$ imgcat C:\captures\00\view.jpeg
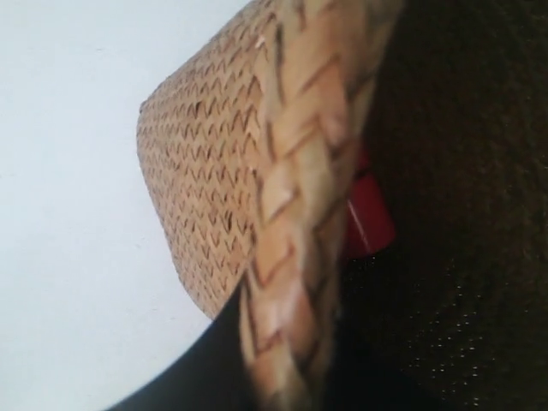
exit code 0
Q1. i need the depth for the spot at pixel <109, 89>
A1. 43.3 cm

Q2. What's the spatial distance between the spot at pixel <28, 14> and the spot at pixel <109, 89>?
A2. 12.8 cm

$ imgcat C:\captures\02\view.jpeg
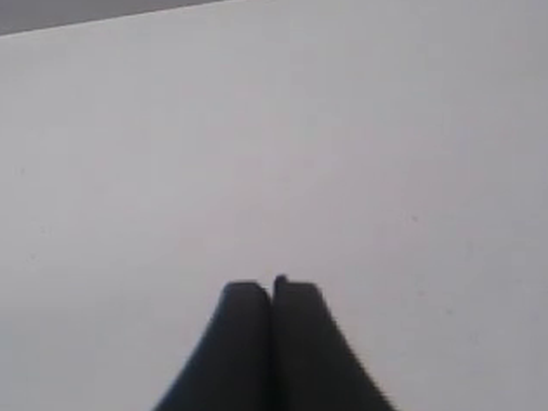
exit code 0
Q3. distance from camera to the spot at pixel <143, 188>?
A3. 48.3 cm

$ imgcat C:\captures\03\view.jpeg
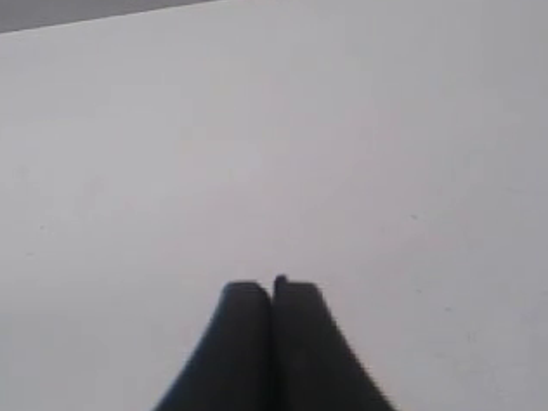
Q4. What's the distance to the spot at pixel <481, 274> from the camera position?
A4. 39.2 cm

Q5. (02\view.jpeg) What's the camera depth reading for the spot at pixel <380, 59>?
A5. 59.4 cm

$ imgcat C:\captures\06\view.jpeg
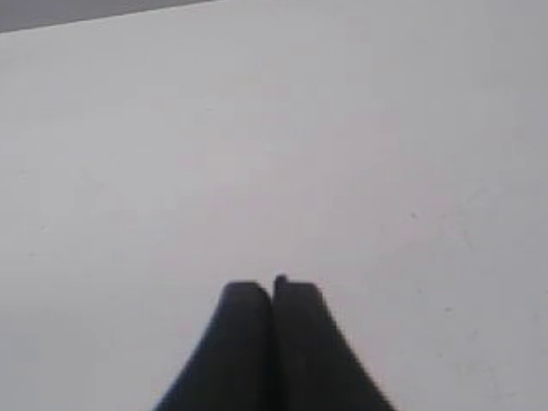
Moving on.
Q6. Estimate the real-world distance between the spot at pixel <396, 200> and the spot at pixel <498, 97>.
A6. 12.9 cm

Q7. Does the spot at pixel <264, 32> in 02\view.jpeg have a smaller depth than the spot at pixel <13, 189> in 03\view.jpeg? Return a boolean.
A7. False

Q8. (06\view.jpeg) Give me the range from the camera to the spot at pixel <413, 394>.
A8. 33.8 cm

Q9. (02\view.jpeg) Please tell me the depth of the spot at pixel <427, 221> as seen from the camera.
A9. 43.0 cm

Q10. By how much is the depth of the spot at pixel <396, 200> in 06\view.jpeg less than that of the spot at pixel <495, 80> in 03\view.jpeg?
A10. 10.1 cm

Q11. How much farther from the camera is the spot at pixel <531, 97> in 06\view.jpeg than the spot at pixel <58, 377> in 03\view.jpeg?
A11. 16.6 cm

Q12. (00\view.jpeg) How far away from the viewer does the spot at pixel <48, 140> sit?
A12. 40.7 cm

